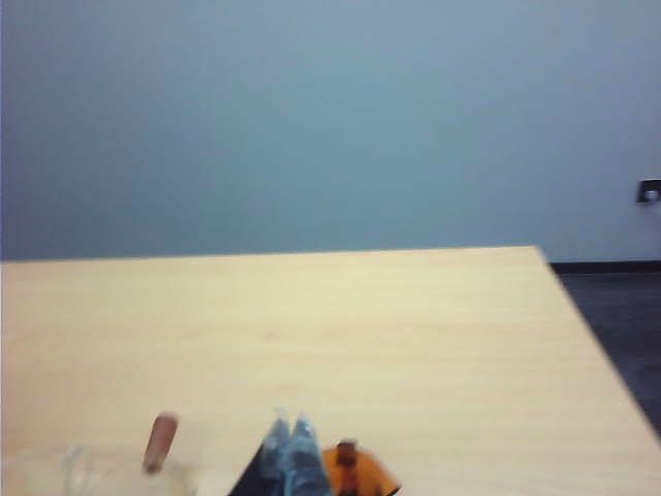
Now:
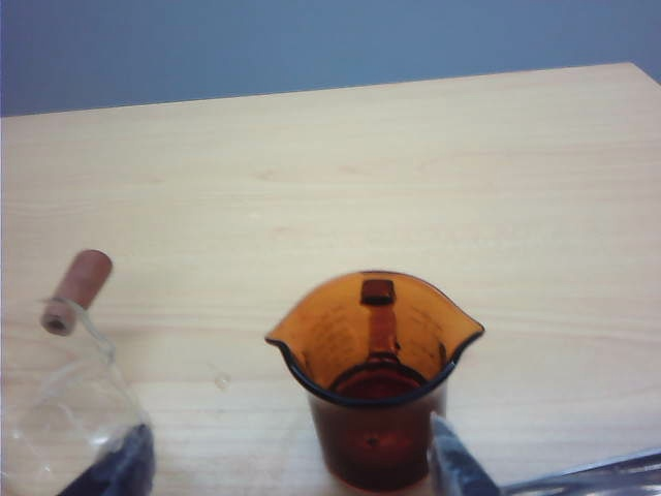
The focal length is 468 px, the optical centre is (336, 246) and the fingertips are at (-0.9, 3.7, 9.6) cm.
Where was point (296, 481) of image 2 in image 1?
out of view
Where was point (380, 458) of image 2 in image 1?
out of view
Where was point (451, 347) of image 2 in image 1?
[385, 495]
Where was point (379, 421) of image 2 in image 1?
out of view
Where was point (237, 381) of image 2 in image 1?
out of view
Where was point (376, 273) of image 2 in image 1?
[346, 448]
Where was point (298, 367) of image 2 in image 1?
out of view
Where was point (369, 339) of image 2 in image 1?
[342, 491]
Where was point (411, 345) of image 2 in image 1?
[364, 495]
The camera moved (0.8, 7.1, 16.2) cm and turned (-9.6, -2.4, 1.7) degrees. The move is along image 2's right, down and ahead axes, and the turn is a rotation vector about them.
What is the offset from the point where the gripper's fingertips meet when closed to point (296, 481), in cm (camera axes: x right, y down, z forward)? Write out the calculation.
Same point in image 1: out of view, so can't triangulate
Depth: about 17.9 cm
Right of the camera = (x - centre x) * depth / focal length = (296 - 336) * 17.9 / 468 = -1.5 cm
Down from the camera = (y - centre y) * depth / focal length = (481 - 246) * 17.9 / 468 = 9.0 cm
Offset = (right, down, depth) - fingertips = (-1.5, 9.0, 17.9) - (-0.9, 3.7, 9.6) = (-0.6, 5.3, 8.3) cm
Would the fingertips close on that exact spot? no
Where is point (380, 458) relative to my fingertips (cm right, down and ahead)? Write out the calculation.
Same point in image 1: out of view, so can't triangulate
Depth: about 15.8 cm
Right of the camera = (x - centre x) * depth / focal length = (380 - 336) * 15.8 / 468 = 1.5 cm
Down from the camera = (y - centre y) * depth / focal length = (458 - 246) * 15.8 / 468 = 7.2 cm
Offset = (right, down, depth) - fingertips = (1.5, 7.2, 15.8) - (-0.9, 3.7, 9.6) = (2.4, 3.5, 6.2) cm
Would the fingertips close on that exact spot? no
